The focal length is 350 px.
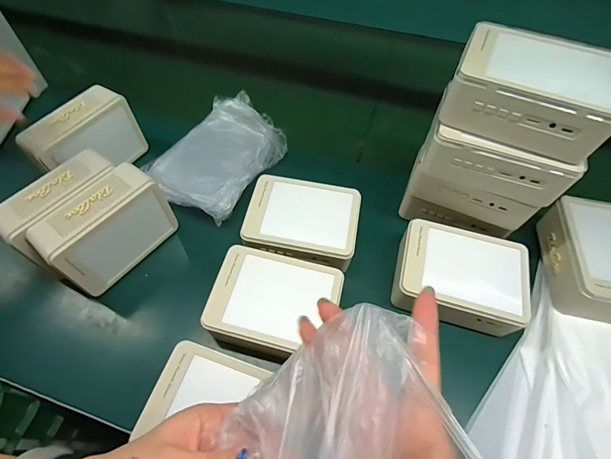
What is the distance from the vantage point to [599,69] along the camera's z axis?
0.33 metres

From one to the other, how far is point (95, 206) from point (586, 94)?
1.603 feet

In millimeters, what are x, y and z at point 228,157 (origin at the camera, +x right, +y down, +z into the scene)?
(-109, -99, 477)

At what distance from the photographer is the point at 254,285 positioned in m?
0.39

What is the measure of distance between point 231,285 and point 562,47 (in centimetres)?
41.1

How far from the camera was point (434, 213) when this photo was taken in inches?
18.62

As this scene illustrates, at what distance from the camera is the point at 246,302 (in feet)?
1.26

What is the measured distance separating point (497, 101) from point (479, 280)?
252 millimetres

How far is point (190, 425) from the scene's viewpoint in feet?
0.77

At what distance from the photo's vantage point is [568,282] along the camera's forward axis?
417mm

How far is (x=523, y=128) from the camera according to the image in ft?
1.09

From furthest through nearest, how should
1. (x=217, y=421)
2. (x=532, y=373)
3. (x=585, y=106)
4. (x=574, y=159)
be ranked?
1. (x=532, y=373)
2. (x=574, y=159)
3. (x=585, y=106)
4. (x=217, y=421)

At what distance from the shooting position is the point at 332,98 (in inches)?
29.50

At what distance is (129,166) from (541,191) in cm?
45.4

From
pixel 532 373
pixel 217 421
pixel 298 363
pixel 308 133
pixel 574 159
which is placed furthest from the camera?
pixel 308 133

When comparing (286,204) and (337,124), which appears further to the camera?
(337,124)

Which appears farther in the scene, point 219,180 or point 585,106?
point 219,180

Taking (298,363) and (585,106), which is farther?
(585,106)

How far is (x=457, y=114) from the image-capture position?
347 millimetres

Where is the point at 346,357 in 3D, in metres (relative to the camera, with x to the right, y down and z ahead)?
(0.022, 0.072, 0.198)

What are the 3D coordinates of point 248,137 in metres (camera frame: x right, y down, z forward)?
(-0.084, -0.131, 0.493)

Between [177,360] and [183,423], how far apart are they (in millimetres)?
115

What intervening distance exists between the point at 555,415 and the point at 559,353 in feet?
0.22
